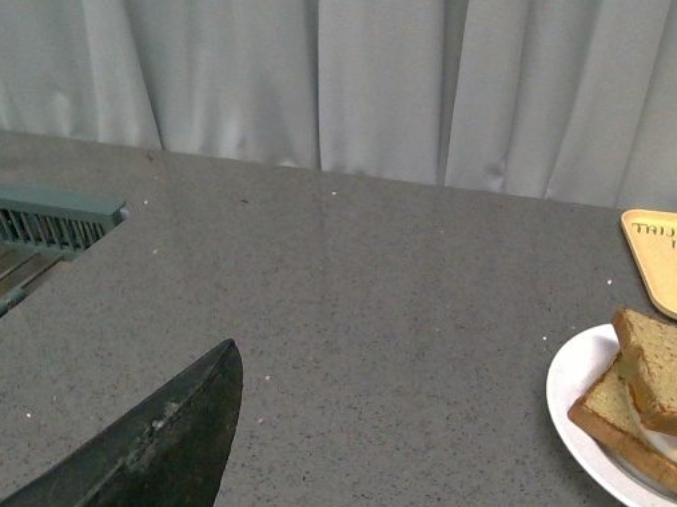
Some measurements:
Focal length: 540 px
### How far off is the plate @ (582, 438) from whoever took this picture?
The camera depth at the plate @ (582, 438) is 38.0cm.

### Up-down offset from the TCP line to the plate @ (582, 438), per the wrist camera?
On the wrist cam picture, the plate @ (582, 438) is away from where the fingers aim, vertically, by 23.2cm down.

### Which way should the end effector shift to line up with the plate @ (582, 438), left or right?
In this image, the plate @ (582, 438) sits on the gripper's right.

